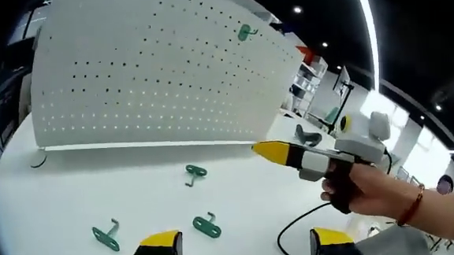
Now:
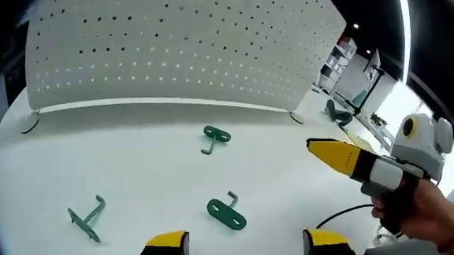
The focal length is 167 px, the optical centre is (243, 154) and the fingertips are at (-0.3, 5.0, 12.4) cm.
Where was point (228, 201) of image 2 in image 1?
[207, 218]
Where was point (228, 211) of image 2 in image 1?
[208, 224]
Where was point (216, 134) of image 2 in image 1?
[195, 171]
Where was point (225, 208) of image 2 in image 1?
[205, 223]
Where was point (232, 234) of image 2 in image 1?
[213, 242]
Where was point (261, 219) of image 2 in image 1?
[234, 229]
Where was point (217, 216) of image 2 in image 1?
[200, 228]
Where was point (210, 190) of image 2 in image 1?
[194, 211]
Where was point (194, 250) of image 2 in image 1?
[185, 253]
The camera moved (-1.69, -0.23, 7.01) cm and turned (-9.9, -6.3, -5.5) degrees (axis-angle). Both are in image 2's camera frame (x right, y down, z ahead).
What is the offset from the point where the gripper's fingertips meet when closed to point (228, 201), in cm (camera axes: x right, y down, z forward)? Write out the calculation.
Match in image 1: (207, 218)
Lens distortion: too large to triangulate
Depth ≈ 19.2 cm
Right of the camera ≈ -1.9 cm
Down from the camera ≈ 5.6 cm
Offset = (right, down, depth) - fingertips = (-1.9, 5.6, 19.2) - (-0.3, 5.0, 12.4) = (-1.6, 0.6, 6.8) cm
Between the fingers? no
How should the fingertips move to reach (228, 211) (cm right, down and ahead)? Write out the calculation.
Match in image 1: (208, 224)
Lens distortion: too large to triangulate
Depth ≈ 16.0 cm
Right of the camera ≈ -1.6 cm
Down from the camera ≈ 5.7 cm
Offset = (right, down, depth) - fingertips = (-1.6, 5.7, 16.0) - (-0.3, 5.0, 12.4) = (-1.3, 0.7, 3.6) cm
Between the fingers? no
